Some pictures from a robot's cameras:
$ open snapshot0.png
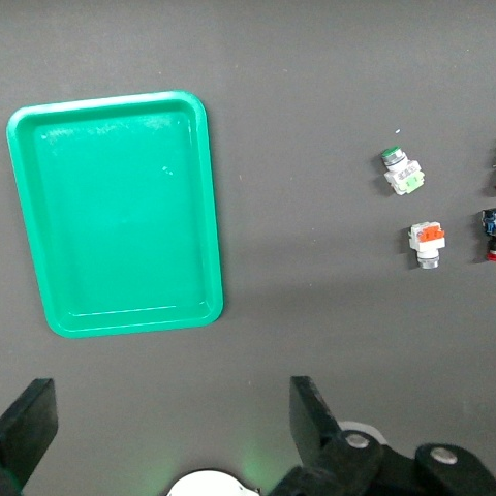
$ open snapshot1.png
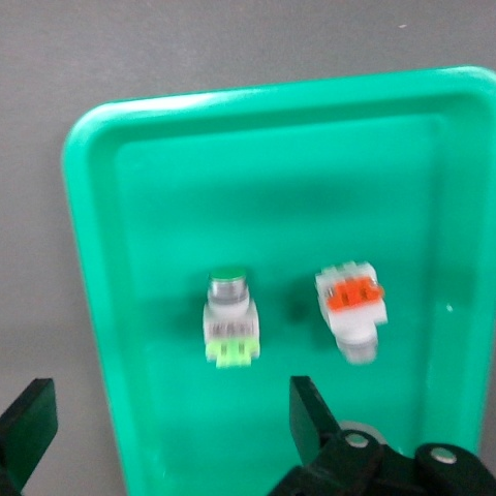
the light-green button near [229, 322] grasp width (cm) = 4
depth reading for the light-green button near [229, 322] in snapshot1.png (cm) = 26
